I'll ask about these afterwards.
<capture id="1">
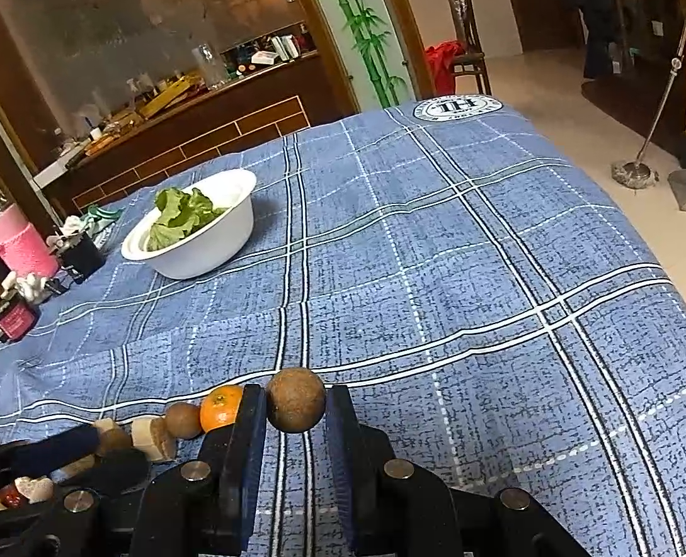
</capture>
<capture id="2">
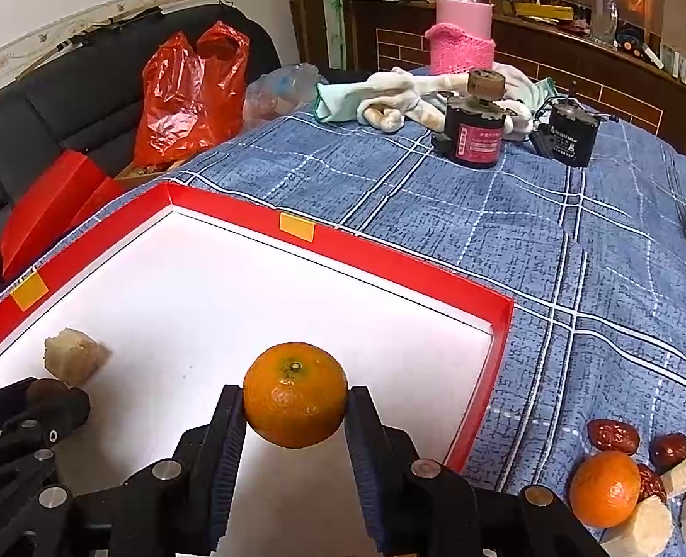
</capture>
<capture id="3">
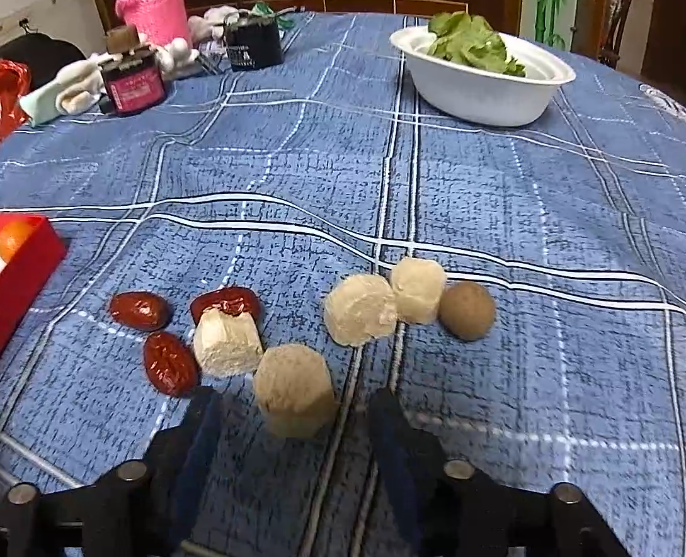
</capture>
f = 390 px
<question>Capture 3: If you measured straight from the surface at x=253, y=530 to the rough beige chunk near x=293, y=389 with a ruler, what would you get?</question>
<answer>Approximately 1.9 inches.</answer>
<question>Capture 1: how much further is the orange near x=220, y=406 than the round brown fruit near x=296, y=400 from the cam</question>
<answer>Around 2.9 inches, I think.</answer>
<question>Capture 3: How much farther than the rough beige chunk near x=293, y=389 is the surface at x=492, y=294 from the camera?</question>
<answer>Roughly 1.7 inches.</answer>
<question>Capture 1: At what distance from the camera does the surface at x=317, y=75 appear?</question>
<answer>40.0 inches or so.</answer>
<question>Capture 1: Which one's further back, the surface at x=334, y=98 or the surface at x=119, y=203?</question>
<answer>The surface at x=334, y=98 is the farther one.</answer>
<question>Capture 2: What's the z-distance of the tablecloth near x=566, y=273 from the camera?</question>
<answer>Approximately 9.0 inches.</answer>
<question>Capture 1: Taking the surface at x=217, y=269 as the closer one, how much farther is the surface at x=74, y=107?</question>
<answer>The surface at x=74, y=107 is farther by 33.0 inches.</answer>
